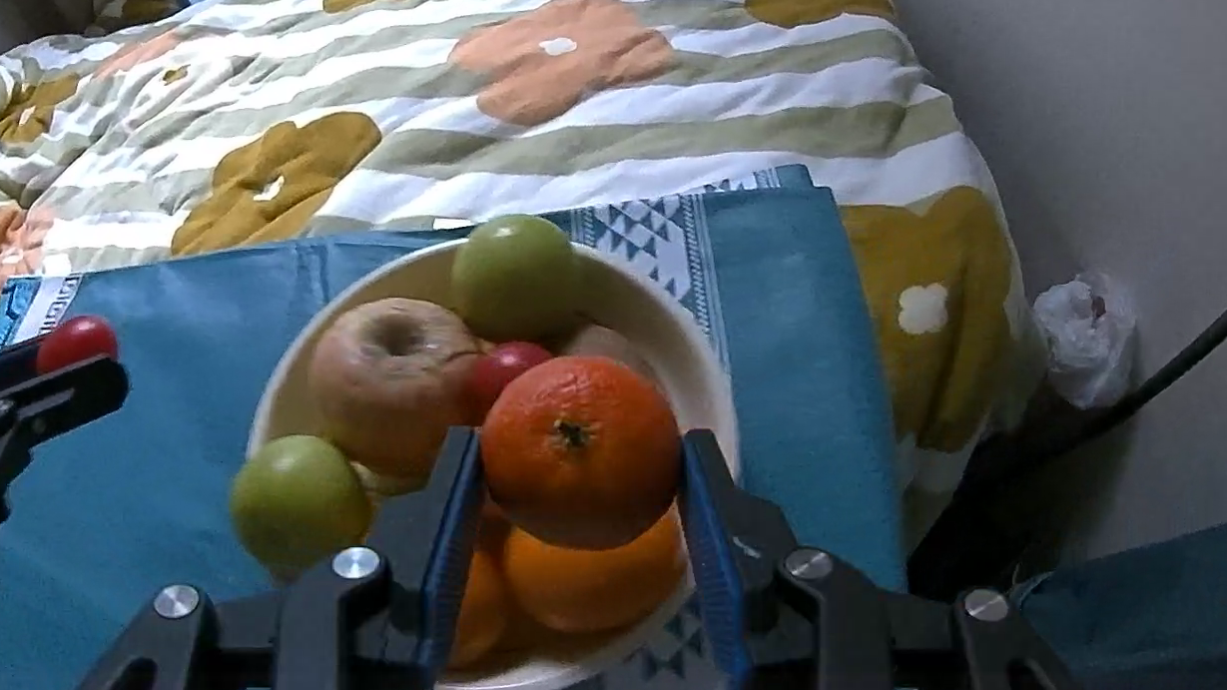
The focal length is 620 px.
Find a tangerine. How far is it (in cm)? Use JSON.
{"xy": [582, 437], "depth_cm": 10.5}
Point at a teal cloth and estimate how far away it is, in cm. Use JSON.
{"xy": [122, 505], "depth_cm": 25.4}
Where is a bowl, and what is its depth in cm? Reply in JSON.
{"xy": [615, 298], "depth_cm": 27.0}
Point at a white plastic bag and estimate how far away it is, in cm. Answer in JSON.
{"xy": [1086, 316], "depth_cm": 52.9}
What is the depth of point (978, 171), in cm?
52.9
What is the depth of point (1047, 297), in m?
0.57
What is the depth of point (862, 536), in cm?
20.8
